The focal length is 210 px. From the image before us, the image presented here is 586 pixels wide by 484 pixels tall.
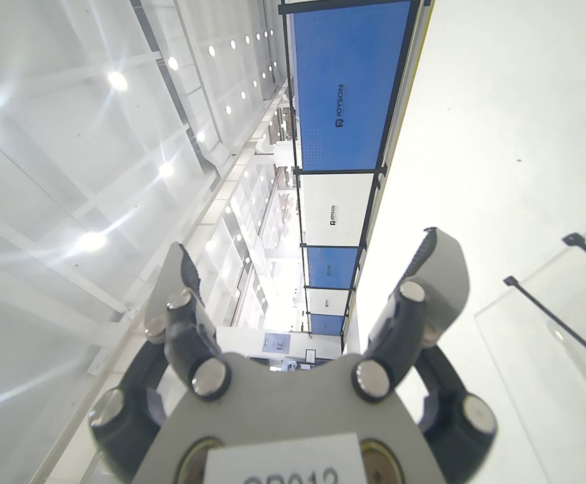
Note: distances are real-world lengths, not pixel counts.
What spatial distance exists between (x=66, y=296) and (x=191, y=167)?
7.666 feet

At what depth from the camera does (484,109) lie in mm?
177

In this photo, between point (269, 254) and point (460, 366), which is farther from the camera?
point (269, 254)

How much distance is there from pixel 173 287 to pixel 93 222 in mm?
3282

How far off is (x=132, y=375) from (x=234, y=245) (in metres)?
4.788

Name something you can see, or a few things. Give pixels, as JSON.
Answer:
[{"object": "clear plate", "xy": [535, 373]}]

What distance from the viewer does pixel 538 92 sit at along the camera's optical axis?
0.416 ft

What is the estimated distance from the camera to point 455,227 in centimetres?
22.8

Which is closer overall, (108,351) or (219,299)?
(108,351)

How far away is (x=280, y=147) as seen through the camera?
4.959 metres

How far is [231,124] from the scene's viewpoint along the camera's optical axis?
175.81 inches

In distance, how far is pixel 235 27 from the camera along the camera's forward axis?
4301 mm

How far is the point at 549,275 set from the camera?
5.04 inches

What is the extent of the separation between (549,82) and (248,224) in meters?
4.881

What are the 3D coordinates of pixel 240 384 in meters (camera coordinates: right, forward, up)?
(-0.014, 0.062, -0.039)

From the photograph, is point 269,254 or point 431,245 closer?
point 431,245

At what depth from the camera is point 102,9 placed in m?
2.393

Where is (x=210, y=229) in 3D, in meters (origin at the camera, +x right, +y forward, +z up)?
(-1.387, 3.697, 0.227)
